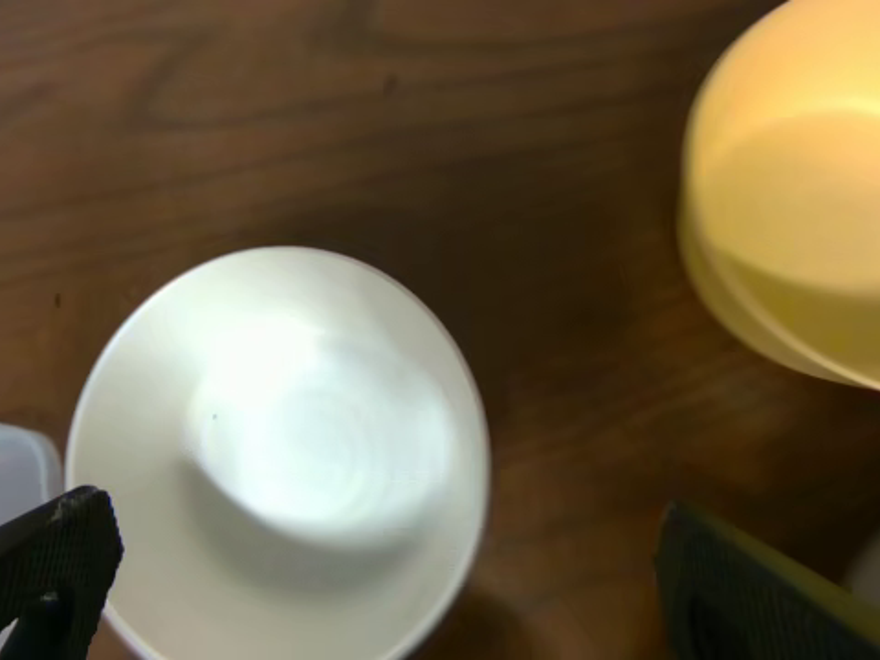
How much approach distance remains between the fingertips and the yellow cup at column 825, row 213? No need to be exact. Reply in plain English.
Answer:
Depth-wise, along the approach, the yellow cup at column 825, row 213 lies in front of the fingers by 12 cm.
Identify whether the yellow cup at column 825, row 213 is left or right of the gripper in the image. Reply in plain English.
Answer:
With respect to the fingers, the yellow cup at column 825, row 213 is located on the right.
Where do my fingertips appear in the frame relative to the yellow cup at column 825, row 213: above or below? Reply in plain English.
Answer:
In the frame, the fingertips are below the yellow cup at column 825, row 213.
